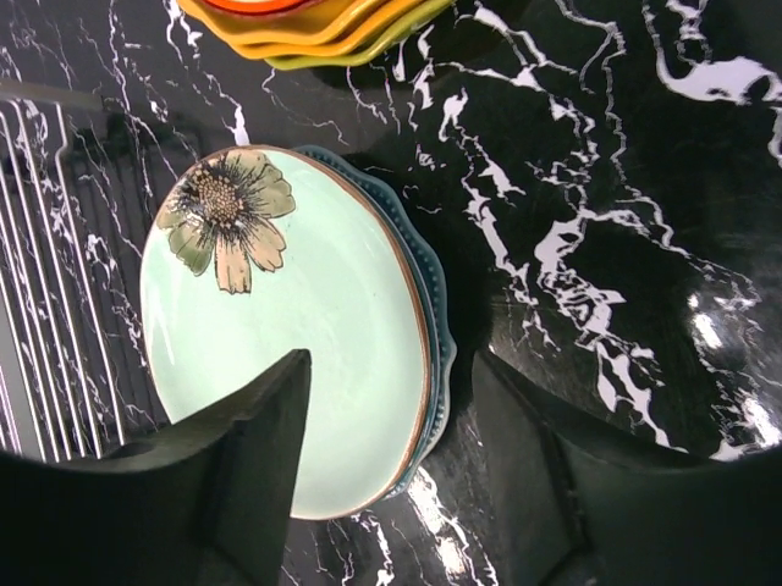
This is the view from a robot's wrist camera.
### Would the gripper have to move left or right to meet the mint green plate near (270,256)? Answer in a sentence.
To bring the tool in line with the mint green plate near (270,256), nudge it left.

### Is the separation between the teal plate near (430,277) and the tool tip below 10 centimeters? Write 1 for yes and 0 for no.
1

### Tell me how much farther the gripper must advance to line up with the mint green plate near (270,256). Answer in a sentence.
Moving straight along its axis, the tool tip reaches the level of the mint green plate near (270,256) after 10.1 centimeters.

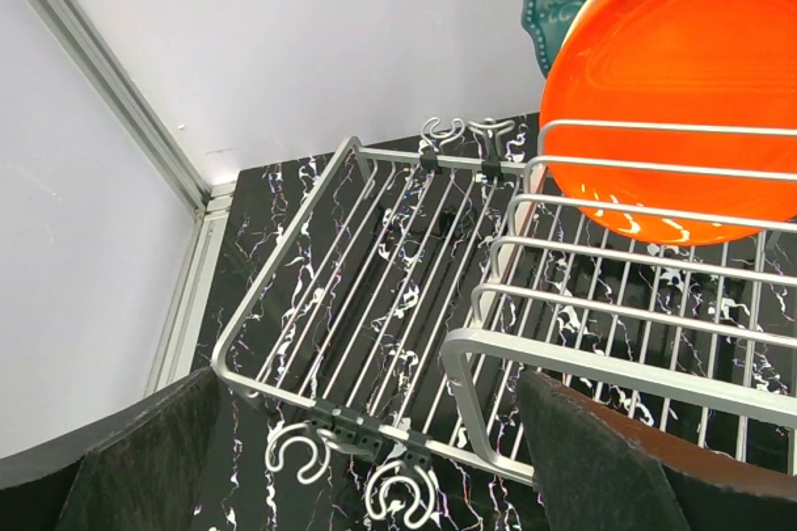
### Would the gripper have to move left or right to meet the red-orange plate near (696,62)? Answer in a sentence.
To bring the tool in line with the red-orange plate near (696,62), nudge it right.

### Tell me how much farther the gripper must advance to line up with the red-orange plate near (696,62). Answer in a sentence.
Moving straight along its axis, the tool tip reaches the level of the red-orange plate near (696,62) after 19.2 centimeters.

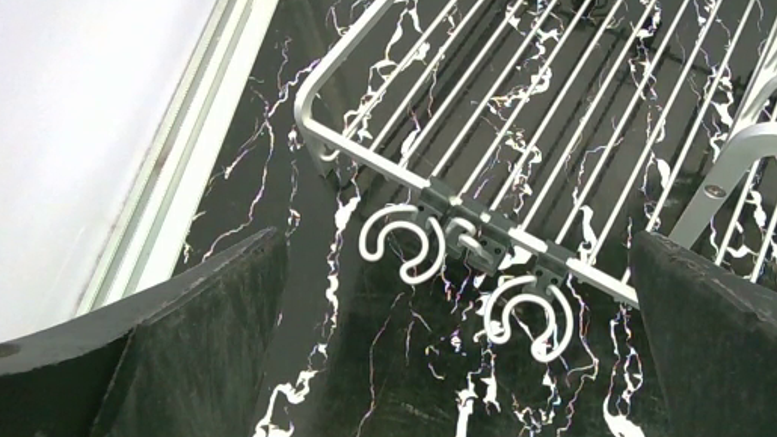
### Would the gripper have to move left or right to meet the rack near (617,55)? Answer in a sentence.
To bring the tool in line with the rack near (617,55), nudge it right.

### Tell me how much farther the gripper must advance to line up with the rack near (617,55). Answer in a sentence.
Moving straight along its axis, the tool tip reaches the level of the rack near (617,55) after 32.3 centimeters.

